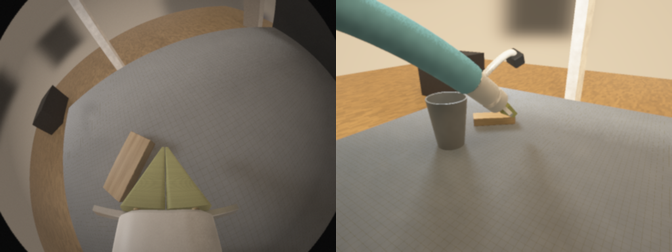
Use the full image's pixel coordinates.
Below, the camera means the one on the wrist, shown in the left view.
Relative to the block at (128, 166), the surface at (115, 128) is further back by 0.068 m.
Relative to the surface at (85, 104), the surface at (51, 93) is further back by 1.043 m.
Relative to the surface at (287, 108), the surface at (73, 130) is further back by 0.135 m.
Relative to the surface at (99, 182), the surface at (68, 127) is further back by 0.112 m.
